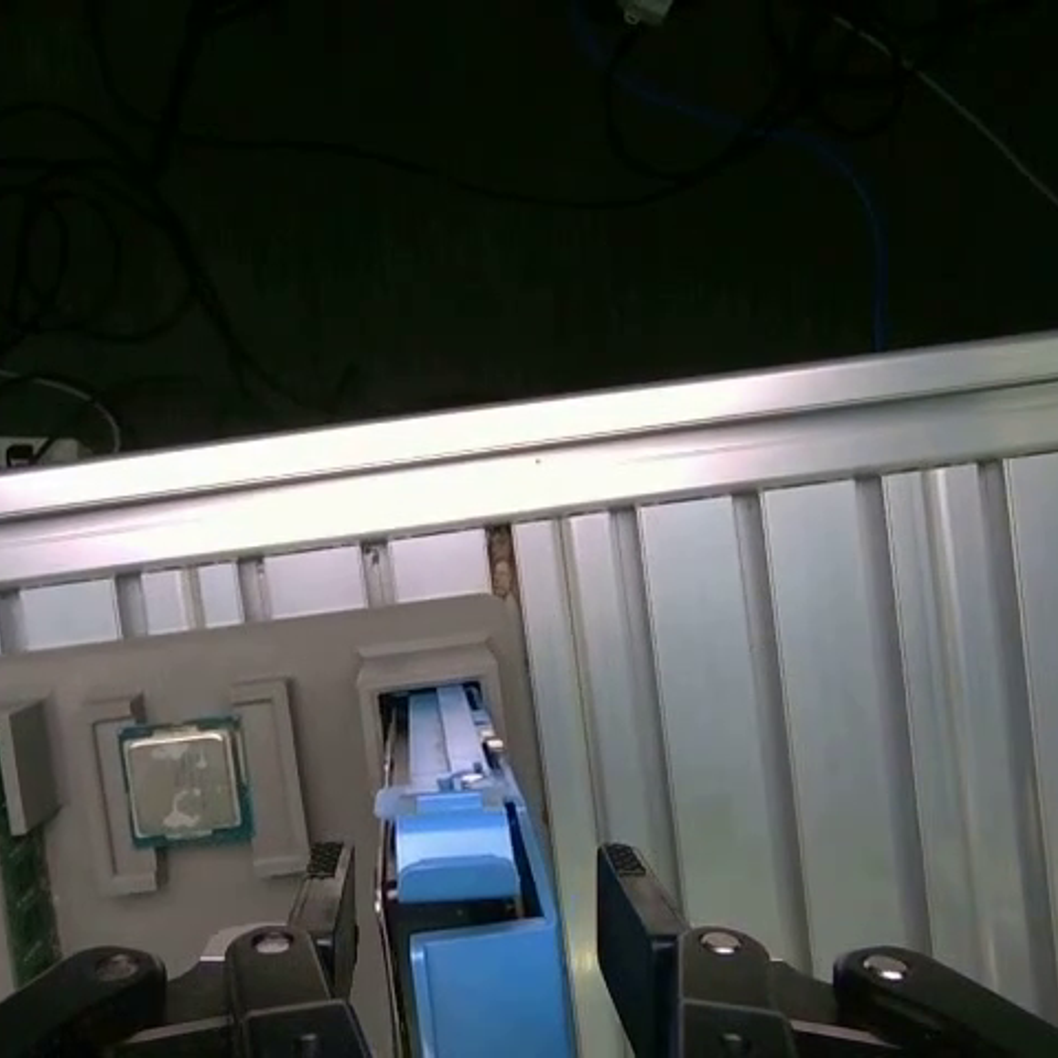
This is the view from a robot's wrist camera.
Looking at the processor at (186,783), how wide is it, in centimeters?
3.6 centimeters
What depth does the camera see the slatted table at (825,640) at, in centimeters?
28.1 centimeters
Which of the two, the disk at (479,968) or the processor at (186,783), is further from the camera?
the processor
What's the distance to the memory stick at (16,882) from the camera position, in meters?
0.254 meters
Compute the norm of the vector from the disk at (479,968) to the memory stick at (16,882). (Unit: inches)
7.5 inches
